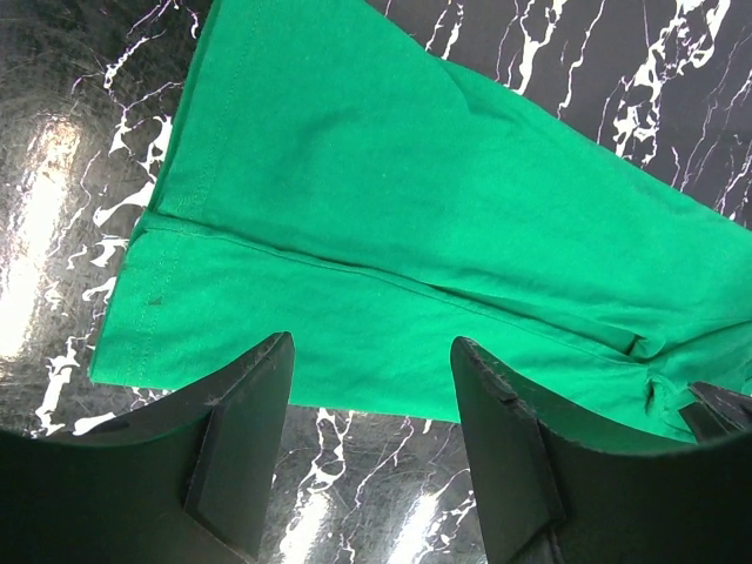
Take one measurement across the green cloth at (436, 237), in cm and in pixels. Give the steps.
Physical size ≈ 22.0 cm
Edges: (417, 415), (456, 66)
Apparent size = √((456 − 417)² + (415 − 66)²) = 351 px
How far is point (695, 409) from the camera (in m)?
0.403
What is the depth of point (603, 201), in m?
0.316
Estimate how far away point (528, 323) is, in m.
0.328
